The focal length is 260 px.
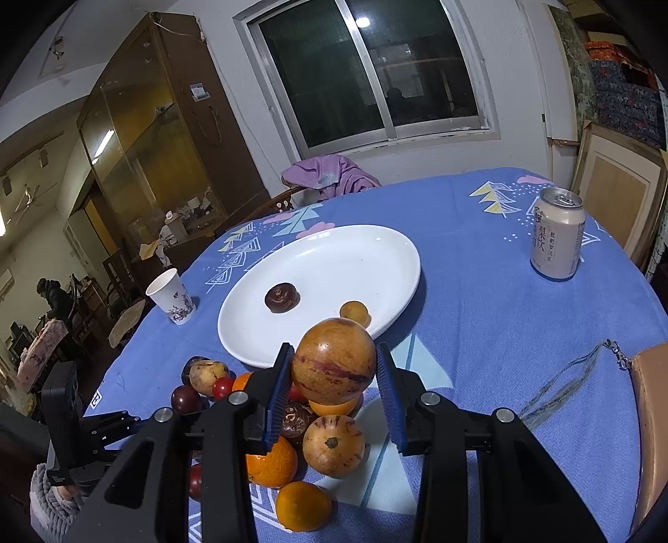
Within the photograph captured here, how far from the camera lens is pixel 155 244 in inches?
53.56

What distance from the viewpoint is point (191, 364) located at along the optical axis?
273 mm

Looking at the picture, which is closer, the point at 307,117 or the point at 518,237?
the point at 518,237

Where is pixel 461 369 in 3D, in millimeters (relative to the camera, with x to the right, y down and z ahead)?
(106, 71, 190)

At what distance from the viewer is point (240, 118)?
1.22 m

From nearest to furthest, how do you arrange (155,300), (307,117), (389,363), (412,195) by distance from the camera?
(389,363)
(155,300)
(412,195)
(307,117)

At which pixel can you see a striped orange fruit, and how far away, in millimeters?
(332, 361), 103 millimeters

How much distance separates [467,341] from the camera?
0.688 ft

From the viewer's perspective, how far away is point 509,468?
4.2cm

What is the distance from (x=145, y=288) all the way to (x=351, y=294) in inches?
74.71

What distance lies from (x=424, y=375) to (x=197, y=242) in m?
1.26

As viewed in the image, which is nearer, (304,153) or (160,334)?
(160,334)

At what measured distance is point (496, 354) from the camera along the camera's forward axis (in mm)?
187

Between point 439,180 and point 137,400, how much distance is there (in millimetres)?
705

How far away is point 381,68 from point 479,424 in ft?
5.00

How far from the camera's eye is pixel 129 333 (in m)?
1.31

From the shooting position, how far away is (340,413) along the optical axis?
0.18m

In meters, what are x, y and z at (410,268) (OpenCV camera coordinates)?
(0.081, -0.018, 0.273)
